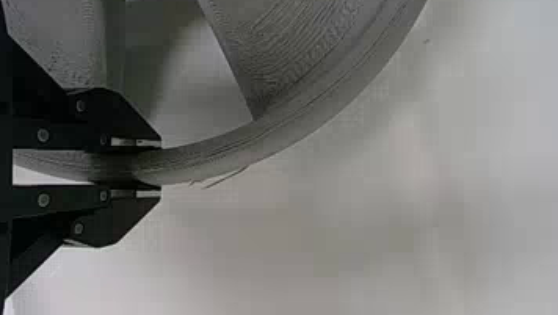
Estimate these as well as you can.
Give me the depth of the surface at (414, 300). 7.6 inches
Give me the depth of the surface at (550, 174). 7.9 inches
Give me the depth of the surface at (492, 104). 8.1 inches
